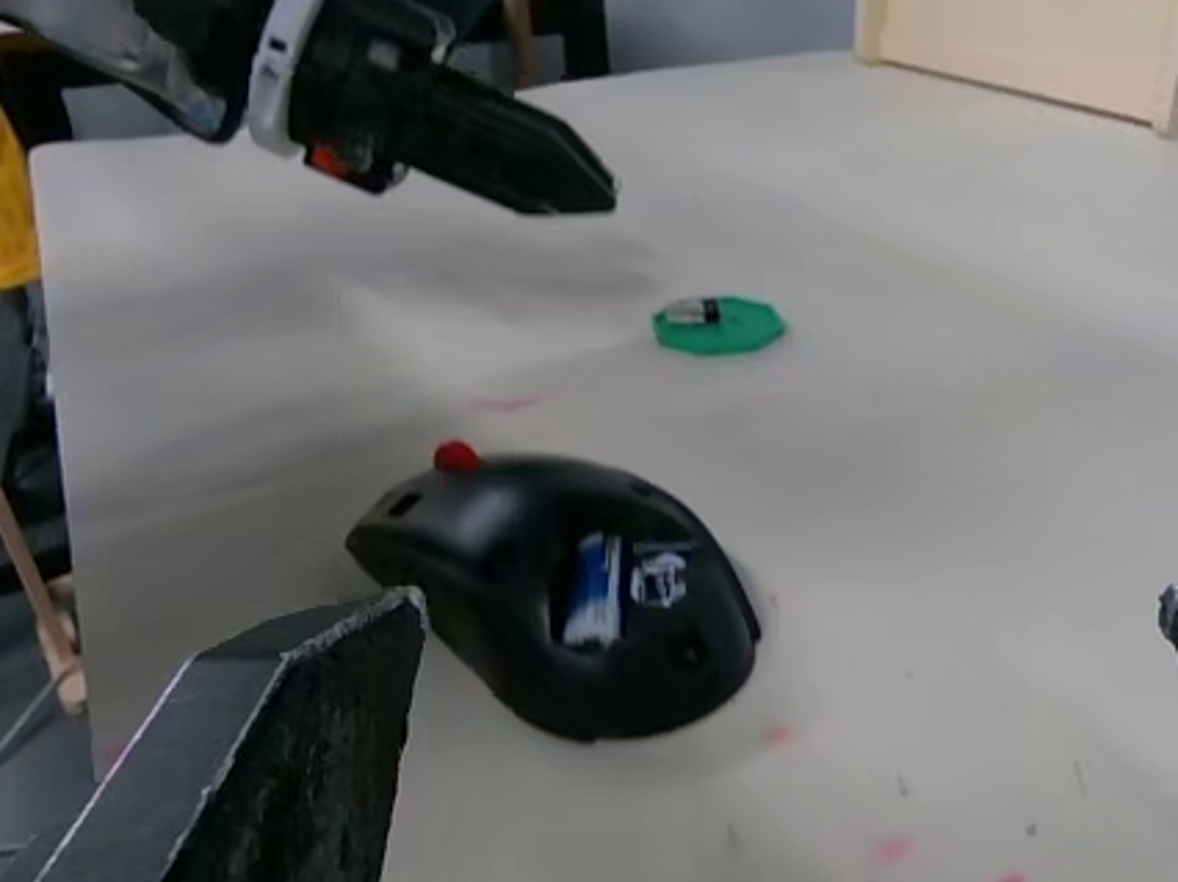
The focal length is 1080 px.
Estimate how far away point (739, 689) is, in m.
0.232
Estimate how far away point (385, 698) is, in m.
0.092
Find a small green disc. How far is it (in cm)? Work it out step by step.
Location: (750, 324)
Edges: (657, 332), (781, 320)
Size in the image = √((781 − 657)² + (332 − 320)²) = 125 px
Actual size ≈ 4.6 cm
Depth = focal length × actual size ÷ size in the image = 1080 × 4.6 ÷ 125 = 39.7 cm
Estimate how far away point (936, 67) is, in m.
0.793
